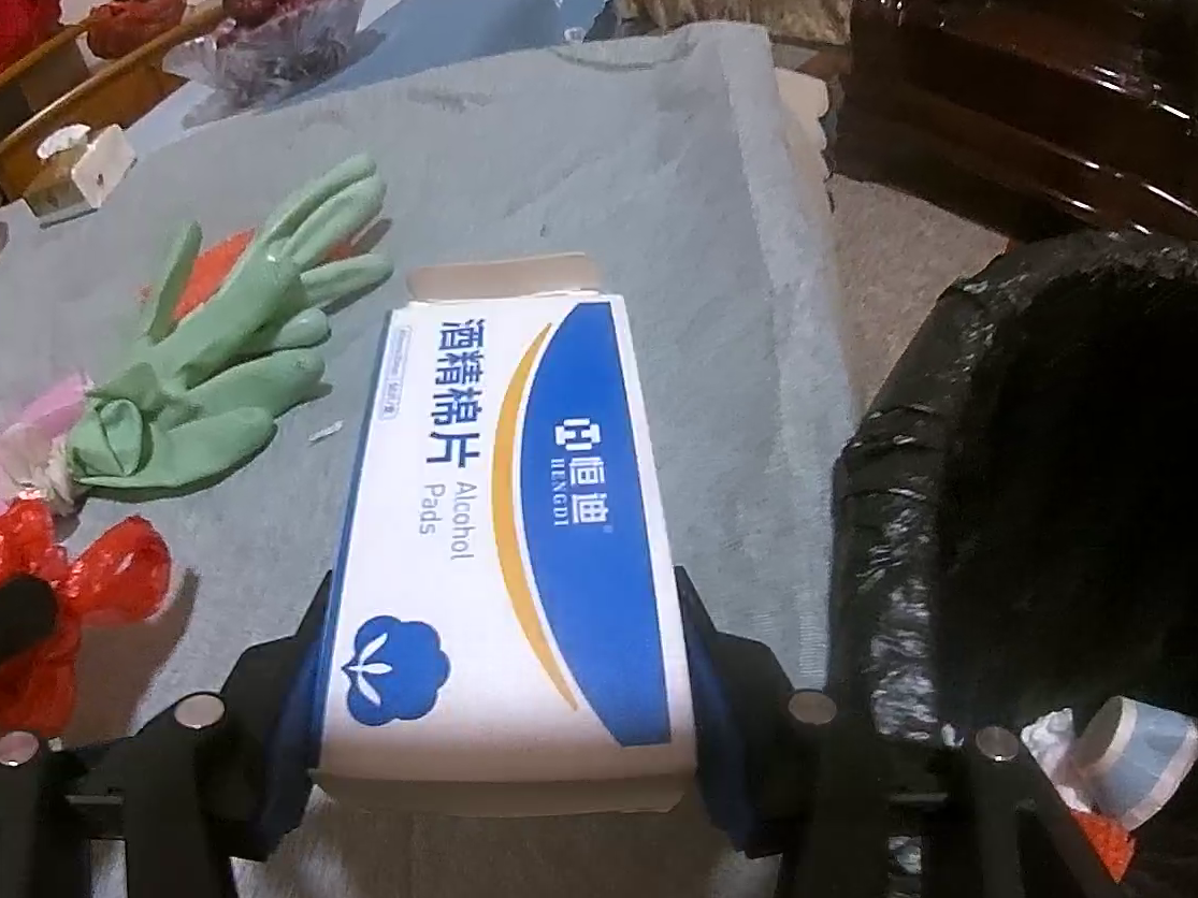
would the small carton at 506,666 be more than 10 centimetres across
nope

